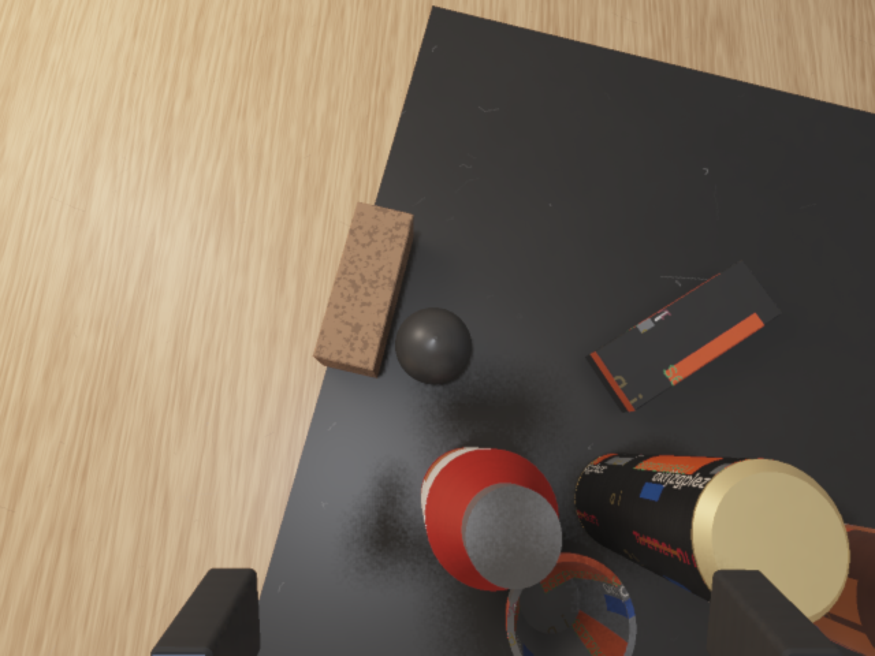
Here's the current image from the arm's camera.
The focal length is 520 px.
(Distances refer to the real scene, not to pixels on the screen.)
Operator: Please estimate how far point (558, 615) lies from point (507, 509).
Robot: about 0.16 meters
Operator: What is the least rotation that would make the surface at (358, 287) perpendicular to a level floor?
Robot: about 90 degrees
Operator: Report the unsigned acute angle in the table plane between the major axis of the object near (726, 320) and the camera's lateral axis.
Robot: about 31 degrees
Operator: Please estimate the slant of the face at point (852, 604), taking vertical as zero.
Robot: about 0 degrees
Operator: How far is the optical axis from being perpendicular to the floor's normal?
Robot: about 77 degrees
